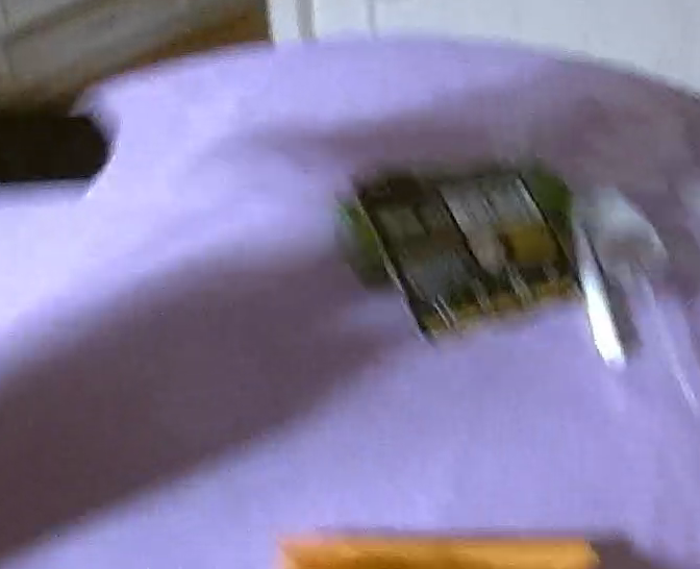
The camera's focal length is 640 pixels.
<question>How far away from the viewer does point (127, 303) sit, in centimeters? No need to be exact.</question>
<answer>roughly 22 cm</answer>
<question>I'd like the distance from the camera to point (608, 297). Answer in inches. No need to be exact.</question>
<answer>roughly 8 in</answer>
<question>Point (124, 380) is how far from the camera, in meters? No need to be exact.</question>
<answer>roughly 0.19 m</answer>
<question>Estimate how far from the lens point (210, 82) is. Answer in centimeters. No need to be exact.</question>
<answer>roughly 35 cm</answer>
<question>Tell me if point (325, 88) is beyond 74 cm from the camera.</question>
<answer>no</answer>
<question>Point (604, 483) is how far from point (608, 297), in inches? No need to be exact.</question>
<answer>roughly 3 in</answer>
